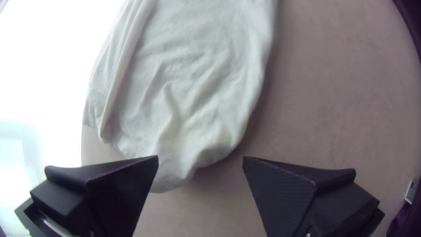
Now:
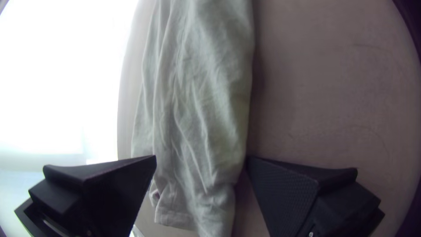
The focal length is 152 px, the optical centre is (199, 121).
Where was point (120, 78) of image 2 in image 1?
[110, 32]
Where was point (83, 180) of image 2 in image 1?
on the gripper
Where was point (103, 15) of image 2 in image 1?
out of view
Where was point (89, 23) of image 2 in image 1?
out of view
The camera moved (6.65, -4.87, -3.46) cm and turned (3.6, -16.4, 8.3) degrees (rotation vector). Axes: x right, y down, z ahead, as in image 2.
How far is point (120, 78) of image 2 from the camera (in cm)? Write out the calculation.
Match in image 1: (110, 32)
Lens distortion: too large to triangulate
Depth ≈ 37.5 cm
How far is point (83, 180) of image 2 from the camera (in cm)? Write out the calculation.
Match in image 1: it moves with the camera, so can't triangulate
Depth ≈ 3.9 cm
